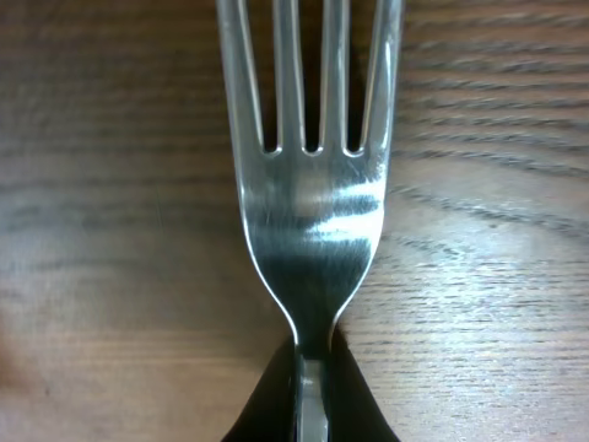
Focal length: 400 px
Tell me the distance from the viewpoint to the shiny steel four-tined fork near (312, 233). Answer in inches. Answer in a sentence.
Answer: Relative to the camera, the shiny steel four-tined fork near (312, 233) sits at a depth of 3.0 in.
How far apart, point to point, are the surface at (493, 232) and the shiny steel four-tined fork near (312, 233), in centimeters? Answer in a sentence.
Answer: As the crow flies, the surface at (493, 232) to the shiny steel four-tined fork near (312, 233) is 3.6 cm.
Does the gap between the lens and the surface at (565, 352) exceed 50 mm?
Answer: Yes
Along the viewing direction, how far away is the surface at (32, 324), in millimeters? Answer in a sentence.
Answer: From where the picture was taken, the surface at (32, 324) is about 96 mm away.
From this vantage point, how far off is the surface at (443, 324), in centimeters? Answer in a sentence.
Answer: The surface at (443, 324) sits 9.0 cm from the camera.
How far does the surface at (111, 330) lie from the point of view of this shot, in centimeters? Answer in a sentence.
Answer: In camera coordinates, the surface at (111, 330) has a depth of 9.5 cm.
